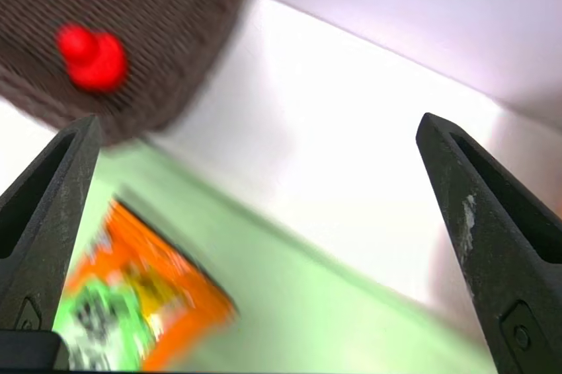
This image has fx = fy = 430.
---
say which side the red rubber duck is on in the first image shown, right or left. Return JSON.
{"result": "left"}
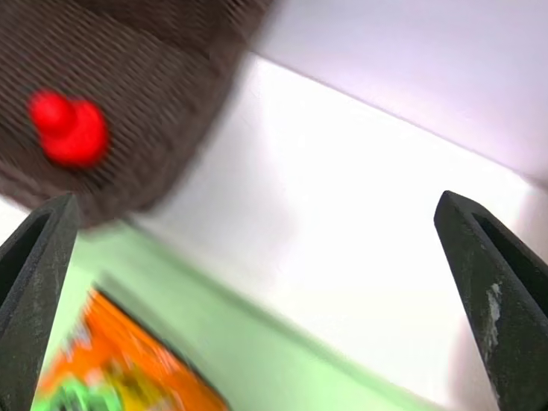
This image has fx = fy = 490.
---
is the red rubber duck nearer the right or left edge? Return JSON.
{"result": "left"}
